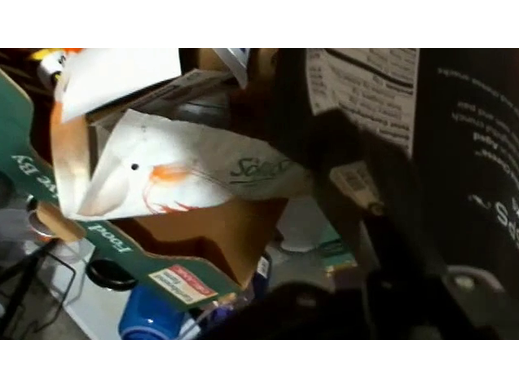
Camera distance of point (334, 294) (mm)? The depth of point (334, 294) is 130 millimeters.
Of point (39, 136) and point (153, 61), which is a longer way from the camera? For point (39, 136) versus point (153, 61), the deeper object is point (39, 136).
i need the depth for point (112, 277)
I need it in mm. The image puts point (112, 277) at a depth of 908 millimeters.
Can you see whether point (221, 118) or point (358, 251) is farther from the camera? In terms of distance to the camera, between point (221, 118) and point (358, 251) the larger belongs to point (221, 118).
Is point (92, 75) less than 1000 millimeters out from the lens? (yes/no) yes
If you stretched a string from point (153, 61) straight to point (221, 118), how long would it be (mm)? The distance from point (153, 61) to point (221, 118) is 128 millimeters.
